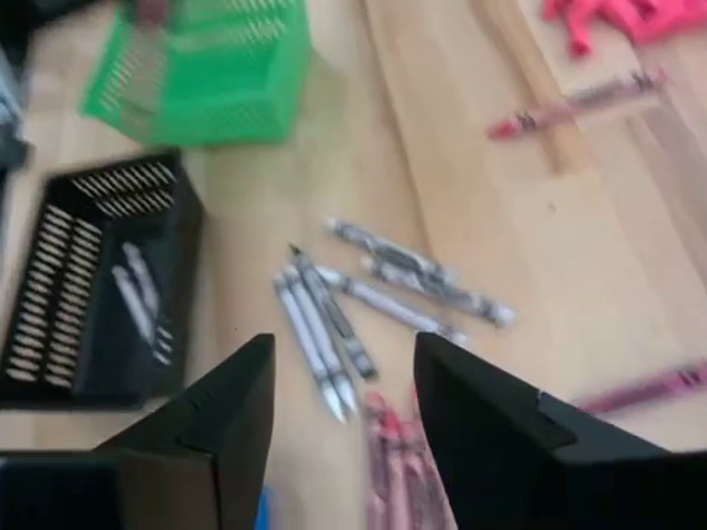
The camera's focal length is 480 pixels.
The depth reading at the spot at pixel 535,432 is 65 millimetres.
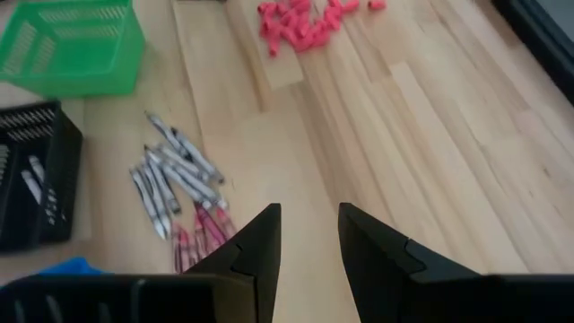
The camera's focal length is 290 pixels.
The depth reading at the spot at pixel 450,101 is 319 millimetres.
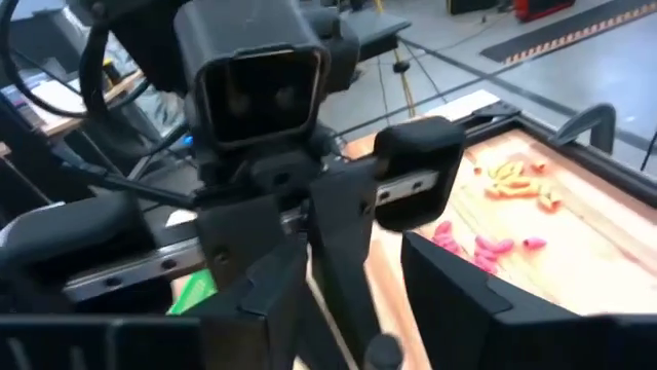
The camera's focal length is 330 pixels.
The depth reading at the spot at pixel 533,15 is 3376 millimetres.
